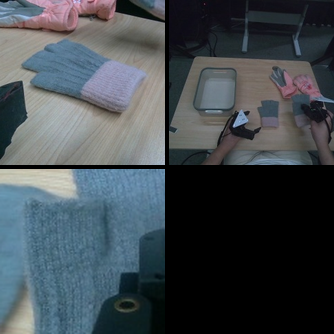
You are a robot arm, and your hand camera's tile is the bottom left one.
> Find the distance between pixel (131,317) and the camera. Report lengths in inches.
2.6 in
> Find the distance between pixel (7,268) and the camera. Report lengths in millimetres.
224 mm
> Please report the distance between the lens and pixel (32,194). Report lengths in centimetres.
25.8 cm
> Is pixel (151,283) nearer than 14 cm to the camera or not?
Yes
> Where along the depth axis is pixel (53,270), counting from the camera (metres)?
0.116 m
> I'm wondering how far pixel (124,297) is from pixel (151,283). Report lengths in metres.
0.008 m
